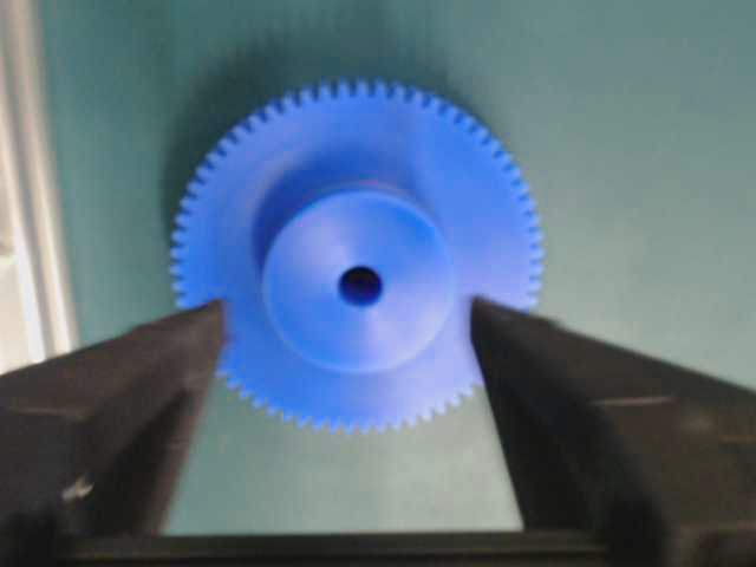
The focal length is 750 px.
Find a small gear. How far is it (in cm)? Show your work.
Pixel: (357, 285)
Edge pixels: (265, 105), (452, 403)
Apparent size = sqrt((452 - 265)**2 + (403 - 105)**2) = 352 px
Physical size ~ 10.3 cm
Distance from the camera = focal length * physical size / apparent size = 750 * 10.3 / 352 = 21.9 cm
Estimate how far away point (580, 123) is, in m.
0.21
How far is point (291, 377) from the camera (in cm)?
22.2
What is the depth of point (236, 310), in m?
0.21
